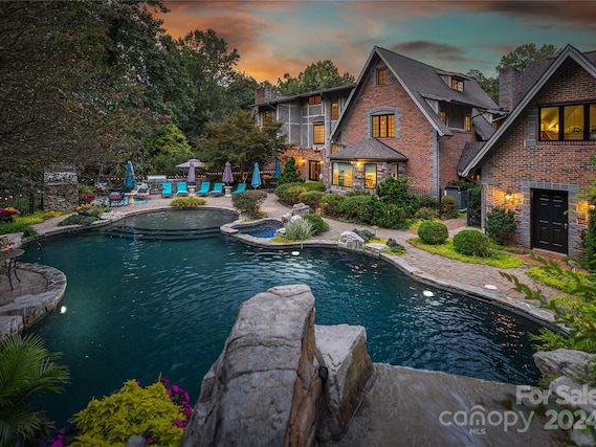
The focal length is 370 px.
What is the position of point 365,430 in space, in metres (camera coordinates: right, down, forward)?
(0.83, 2.57, 4.62)

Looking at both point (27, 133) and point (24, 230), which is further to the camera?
point (24, 230)

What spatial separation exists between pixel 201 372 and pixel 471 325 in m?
5.94

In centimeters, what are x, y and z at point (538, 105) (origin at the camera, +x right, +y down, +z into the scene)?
(864, -425, 1353)

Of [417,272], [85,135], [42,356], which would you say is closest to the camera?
[42,356]

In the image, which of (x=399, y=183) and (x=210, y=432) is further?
(x=399, y=183)

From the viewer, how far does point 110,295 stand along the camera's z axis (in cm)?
1009

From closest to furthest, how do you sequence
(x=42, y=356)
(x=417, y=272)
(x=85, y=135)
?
(x=42, y=356) < (x=85, y=135) < (x=417, y=272)

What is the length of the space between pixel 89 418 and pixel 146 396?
0.62 m

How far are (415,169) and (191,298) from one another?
1904 cm

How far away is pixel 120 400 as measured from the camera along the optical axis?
4.29 m

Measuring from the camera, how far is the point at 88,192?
2491 cm

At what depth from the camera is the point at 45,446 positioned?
413cm

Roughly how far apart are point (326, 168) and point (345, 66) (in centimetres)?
4226

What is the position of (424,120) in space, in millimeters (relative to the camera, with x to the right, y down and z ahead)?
(8053, -6541, 23814)

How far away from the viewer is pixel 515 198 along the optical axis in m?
14.7

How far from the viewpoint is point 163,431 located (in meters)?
4.04

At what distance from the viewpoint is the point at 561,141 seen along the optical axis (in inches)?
519

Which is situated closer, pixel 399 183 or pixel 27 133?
pixel 27 133

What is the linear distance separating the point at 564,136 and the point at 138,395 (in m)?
15.1

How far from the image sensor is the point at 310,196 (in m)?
22.3

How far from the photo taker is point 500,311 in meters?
9.01

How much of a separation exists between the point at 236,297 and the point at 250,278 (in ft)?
5.00
